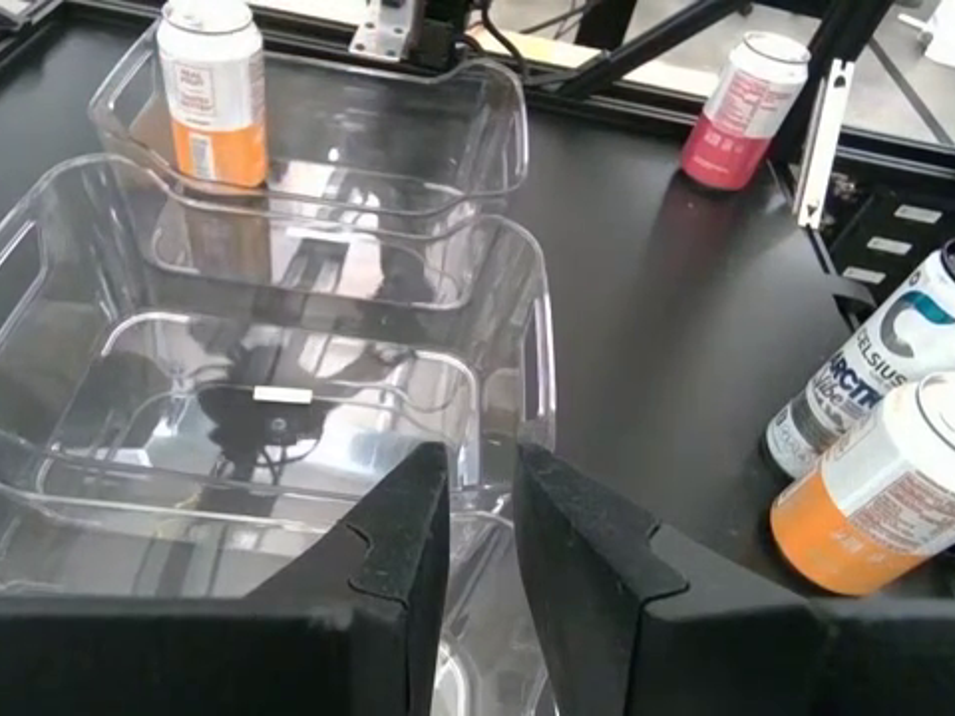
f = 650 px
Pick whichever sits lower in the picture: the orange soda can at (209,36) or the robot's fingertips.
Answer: In the picture, the robot's fingertips appear lower than the orange soda can at (209,36).
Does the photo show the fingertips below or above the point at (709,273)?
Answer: The fingertips appear below the point at (709,273) in the photo.
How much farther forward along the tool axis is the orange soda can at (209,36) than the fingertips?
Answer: 345mm along the approach axis.
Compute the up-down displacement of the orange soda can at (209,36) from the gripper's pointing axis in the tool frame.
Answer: The orange soda can at (209,36) is 111mm up.
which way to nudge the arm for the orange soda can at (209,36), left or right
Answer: Left for the orange soda can at (209,36).
